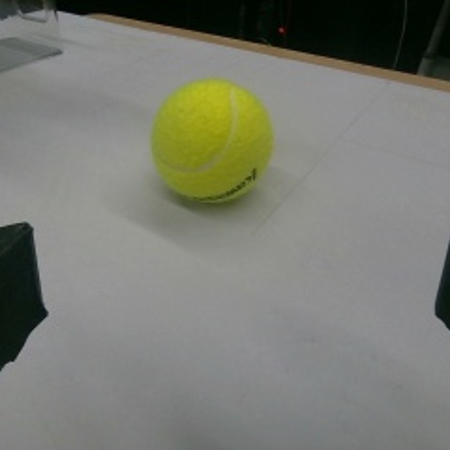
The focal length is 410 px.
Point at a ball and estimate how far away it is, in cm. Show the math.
Pixel: (214, 141)
Edge pixels: (212, 79), (212, 203)
Span in the image = 203 - 79 = 124 px
True span: about 6.2 cm
Distance from the camera = focal length * true span / span in the image = 410 * 6.2 / 124 = 20.5 cm
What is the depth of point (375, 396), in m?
0.15
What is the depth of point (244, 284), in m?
0.19
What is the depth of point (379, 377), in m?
0.15
